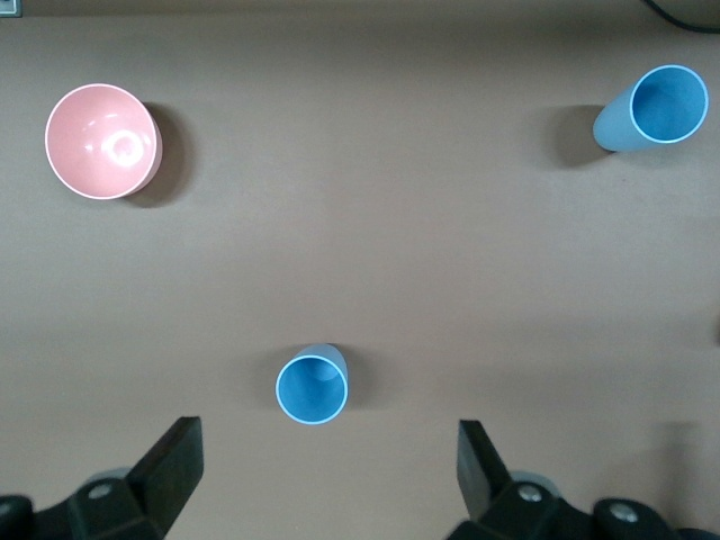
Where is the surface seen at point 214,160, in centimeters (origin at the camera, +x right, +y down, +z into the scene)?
(-19.2, -14.4, 56.2)

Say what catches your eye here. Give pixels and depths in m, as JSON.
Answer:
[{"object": "pink bowl", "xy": [101, 141], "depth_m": 0.548}]

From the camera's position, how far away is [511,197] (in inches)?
21.78

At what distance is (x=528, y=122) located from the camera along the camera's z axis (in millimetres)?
544

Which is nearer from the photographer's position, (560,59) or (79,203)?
(560,59)

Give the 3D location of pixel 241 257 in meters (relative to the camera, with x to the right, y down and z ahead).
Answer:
(-0.160, -0.019, 0.572)

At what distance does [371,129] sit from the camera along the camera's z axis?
0.552 meters

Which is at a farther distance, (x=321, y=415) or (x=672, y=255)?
(x=672, y=255)

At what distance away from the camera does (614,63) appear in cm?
53.5

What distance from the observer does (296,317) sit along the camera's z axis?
577mm

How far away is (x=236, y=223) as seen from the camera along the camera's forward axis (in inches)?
22.37

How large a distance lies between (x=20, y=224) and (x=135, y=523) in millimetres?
648

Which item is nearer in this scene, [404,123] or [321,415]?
[321,415]

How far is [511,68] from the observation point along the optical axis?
539 millimetres

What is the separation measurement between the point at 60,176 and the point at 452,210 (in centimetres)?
48.0

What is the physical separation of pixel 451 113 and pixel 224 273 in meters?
0.359

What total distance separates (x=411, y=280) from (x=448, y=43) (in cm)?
30.1

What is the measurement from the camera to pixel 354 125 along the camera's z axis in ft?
1.811
